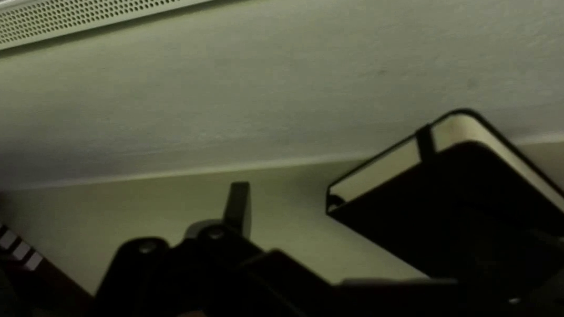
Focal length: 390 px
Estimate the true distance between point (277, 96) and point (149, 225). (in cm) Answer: Roughly 10.4 cm.
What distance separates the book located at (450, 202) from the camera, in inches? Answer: Roughly 6.0 in.
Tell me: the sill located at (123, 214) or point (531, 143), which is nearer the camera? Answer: Point (531, 143).
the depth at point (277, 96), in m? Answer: Roughly 0.201 m.
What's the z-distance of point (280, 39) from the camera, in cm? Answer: Roughly 20.9 cm.
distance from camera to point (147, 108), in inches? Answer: Roughly 9.0 in.
